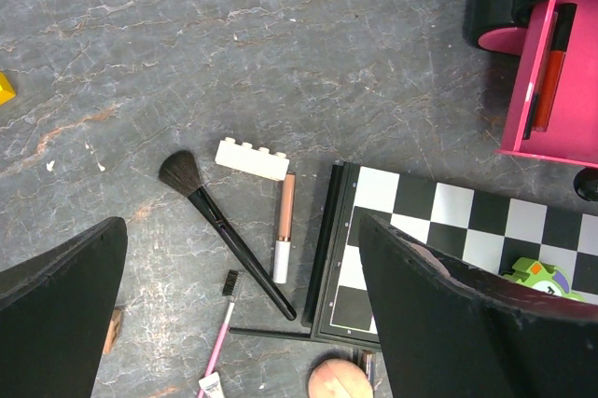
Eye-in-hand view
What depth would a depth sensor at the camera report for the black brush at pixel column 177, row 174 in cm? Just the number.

36.6

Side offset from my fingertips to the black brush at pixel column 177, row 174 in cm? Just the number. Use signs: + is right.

-5.9

